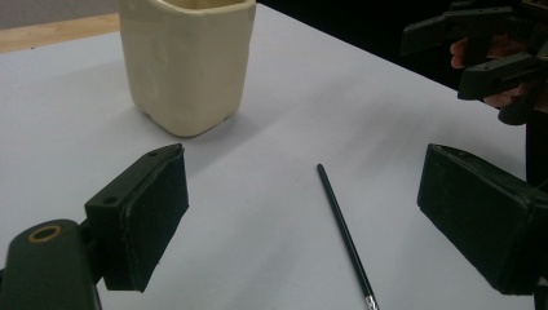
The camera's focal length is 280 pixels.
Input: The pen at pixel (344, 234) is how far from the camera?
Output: 20.7 cm, roughly.
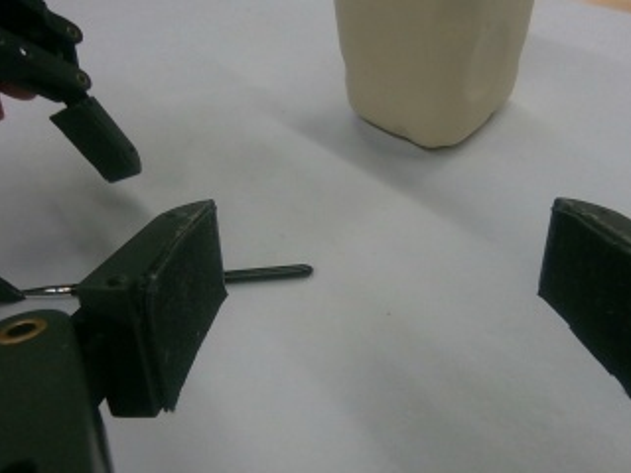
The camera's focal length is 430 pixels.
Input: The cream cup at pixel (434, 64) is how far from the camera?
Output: 19.4 cm, roughly.
